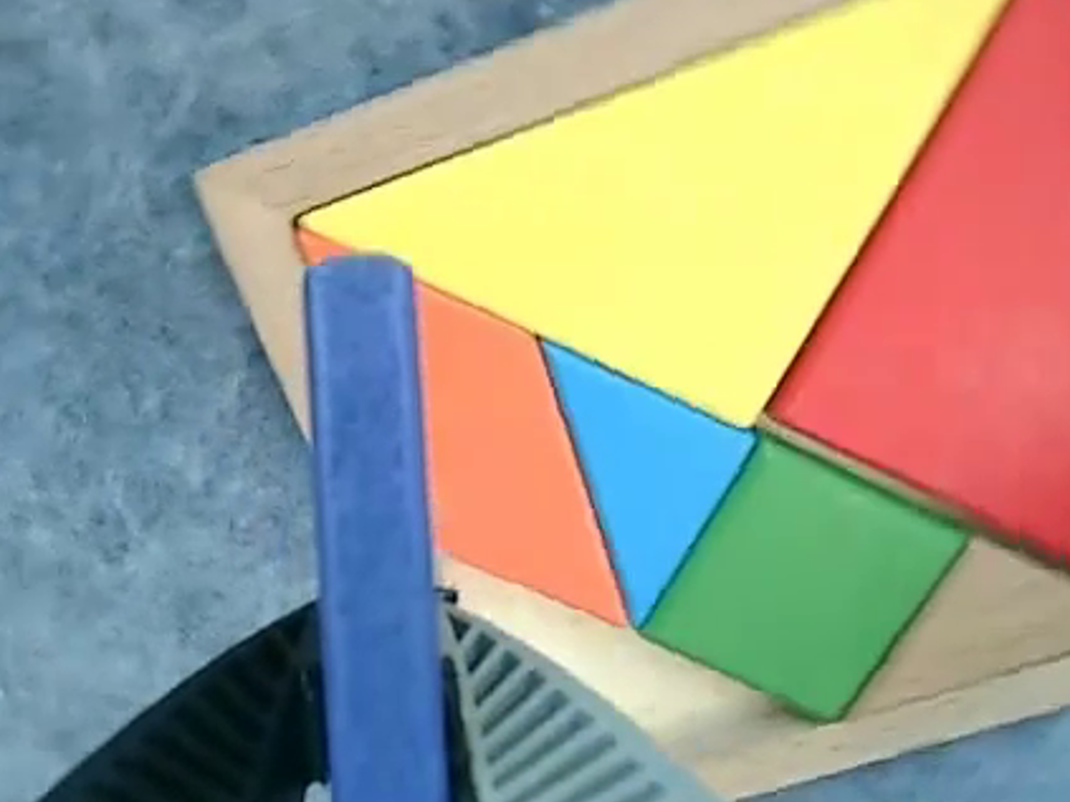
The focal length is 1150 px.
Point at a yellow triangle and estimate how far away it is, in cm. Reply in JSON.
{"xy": [691, 191], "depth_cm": 15.4}
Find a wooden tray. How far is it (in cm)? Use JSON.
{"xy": [618, 64], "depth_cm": 14.8}
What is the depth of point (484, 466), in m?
0.170
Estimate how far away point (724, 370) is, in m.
0.164
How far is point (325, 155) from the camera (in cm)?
15.2
